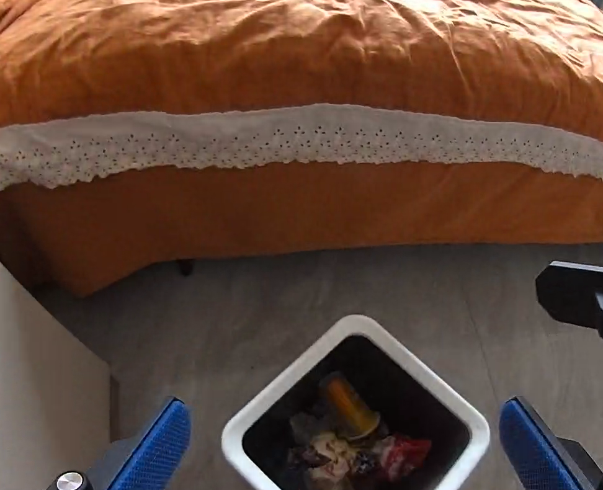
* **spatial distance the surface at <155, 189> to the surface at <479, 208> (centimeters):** 48.9
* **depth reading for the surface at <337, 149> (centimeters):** 44.3
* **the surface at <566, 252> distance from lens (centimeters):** 84.0
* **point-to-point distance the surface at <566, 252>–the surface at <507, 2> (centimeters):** 65.5
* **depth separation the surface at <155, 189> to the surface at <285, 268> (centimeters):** 31.1
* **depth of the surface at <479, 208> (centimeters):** 57.8
